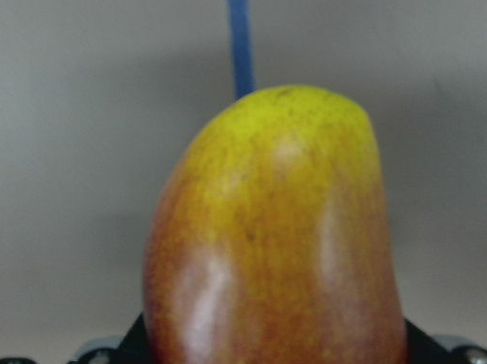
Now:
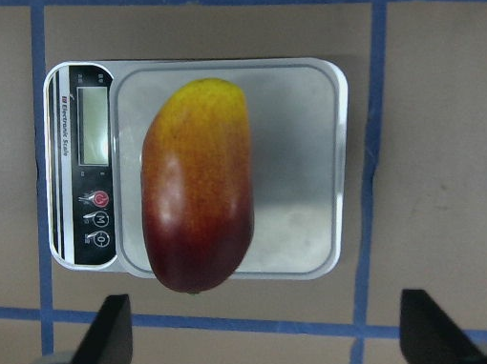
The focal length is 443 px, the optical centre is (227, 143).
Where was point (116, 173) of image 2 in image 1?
out of view
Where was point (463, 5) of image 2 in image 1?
out of view
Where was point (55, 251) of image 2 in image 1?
out of view
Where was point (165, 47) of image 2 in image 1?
out of view
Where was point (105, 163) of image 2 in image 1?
out of view
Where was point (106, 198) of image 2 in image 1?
out of view
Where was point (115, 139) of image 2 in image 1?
out of view
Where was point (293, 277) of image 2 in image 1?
out of view
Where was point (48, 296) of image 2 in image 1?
out of view
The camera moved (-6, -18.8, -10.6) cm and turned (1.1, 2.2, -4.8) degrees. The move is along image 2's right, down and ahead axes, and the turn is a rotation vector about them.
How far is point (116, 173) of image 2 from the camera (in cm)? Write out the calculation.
Same point in image 1: out of view, so can't triangulate
Estimated depth: about 29.8 cm
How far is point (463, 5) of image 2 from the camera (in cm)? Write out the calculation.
Same point in image 1: out of view, so can't triangulate
Estimated depth: about 30.1 cm
